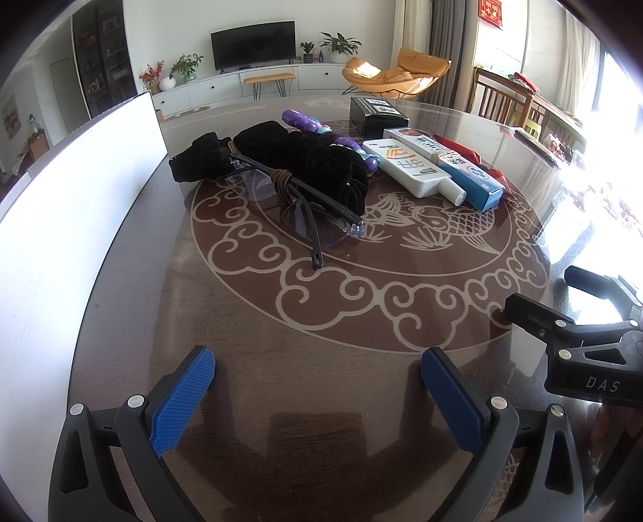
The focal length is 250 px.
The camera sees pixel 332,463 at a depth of 3 inches.
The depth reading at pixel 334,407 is 4 inches.
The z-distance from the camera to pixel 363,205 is 6 inches.
